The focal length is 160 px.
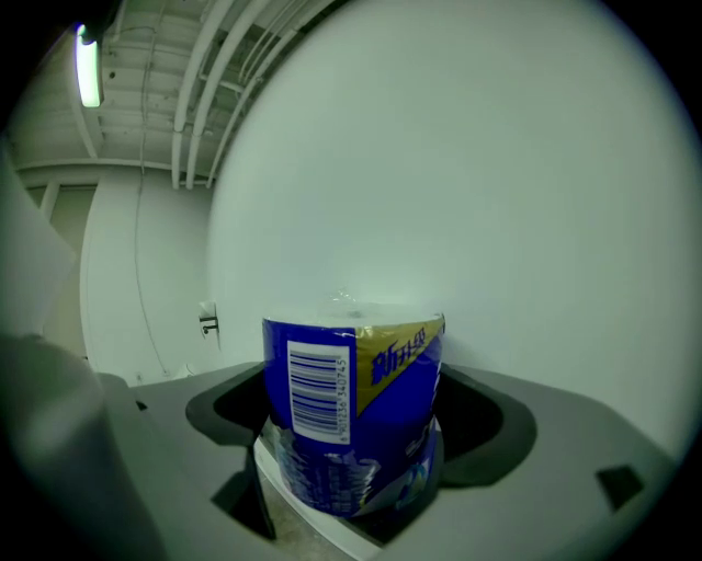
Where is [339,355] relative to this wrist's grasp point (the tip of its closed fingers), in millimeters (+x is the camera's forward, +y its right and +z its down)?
(-56, 3, -29)

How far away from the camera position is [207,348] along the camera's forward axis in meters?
1.348

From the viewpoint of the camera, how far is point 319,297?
0.624 ft

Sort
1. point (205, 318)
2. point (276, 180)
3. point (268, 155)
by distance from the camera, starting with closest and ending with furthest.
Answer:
point (276, 180)
point (268, 155)
point (205, 318)

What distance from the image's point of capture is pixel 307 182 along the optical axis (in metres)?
0.211

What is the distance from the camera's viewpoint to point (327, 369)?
0.051 metres

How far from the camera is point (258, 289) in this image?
32.0 cm

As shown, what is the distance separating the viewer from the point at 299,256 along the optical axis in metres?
0.217

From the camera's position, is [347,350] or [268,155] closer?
[347,350]

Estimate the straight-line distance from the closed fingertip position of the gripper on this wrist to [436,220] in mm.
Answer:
120

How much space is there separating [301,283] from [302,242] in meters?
0.055

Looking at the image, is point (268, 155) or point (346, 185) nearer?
point (346, 185)

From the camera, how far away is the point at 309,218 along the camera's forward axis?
204mm

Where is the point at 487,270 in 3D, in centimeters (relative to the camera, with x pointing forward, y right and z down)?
(8.8, 8.7, -0.8)

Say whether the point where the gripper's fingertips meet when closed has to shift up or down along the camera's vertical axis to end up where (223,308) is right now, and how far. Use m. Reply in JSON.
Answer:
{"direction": "down", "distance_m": 0.069}

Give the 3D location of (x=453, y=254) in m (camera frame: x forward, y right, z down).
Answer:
(0.102, 0.070, -0.019)

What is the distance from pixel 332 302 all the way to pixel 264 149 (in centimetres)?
48.8

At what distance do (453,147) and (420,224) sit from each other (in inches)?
2.74

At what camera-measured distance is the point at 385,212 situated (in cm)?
13.6

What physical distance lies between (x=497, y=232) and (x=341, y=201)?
14.6cm

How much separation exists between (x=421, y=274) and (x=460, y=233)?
0.039 m

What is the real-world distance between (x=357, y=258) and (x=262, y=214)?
28.1 centimetres

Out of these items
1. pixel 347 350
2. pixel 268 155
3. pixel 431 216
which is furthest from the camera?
pixel 268 155

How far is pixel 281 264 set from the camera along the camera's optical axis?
251 millimetres

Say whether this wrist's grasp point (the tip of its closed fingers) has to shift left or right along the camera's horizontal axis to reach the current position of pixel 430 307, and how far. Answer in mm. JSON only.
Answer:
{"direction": "right", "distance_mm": 64}

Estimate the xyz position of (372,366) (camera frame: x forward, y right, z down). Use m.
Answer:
(0.051, 0.007, 0.028)

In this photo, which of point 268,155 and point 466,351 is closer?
point 466,351
